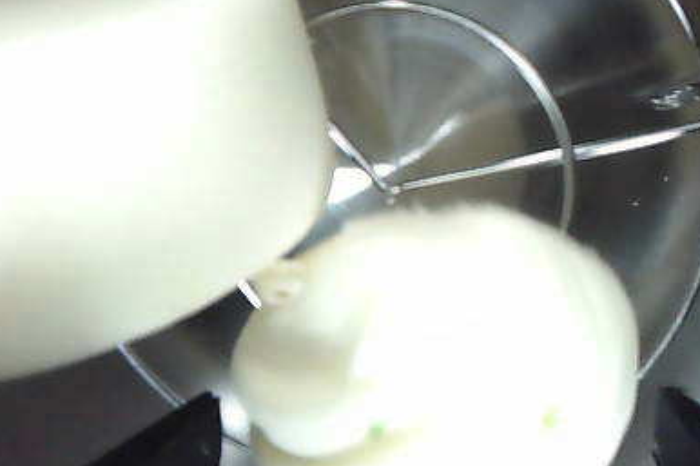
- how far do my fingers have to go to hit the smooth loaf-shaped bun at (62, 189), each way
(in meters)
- Left: 0.041 m / up: 0.044 m / back: 0.021 m.
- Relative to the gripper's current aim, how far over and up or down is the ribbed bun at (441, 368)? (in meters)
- Left: 0.000 m / up: 0.012 m.
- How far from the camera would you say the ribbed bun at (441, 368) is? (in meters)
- Approx. 0.113 m.
